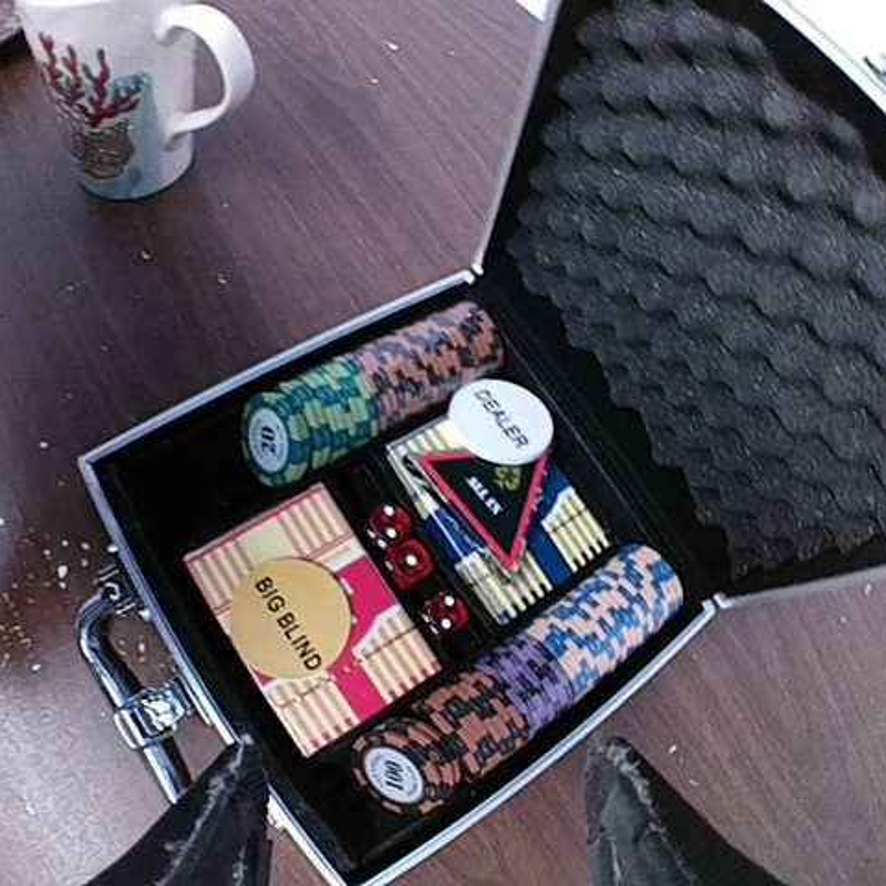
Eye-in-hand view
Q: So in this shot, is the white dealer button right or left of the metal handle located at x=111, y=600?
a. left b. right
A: b
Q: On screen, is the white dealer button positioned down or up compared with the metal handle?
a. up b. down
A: a
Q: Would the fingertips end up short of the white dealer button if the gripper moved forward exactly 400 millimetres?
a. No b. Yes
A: a
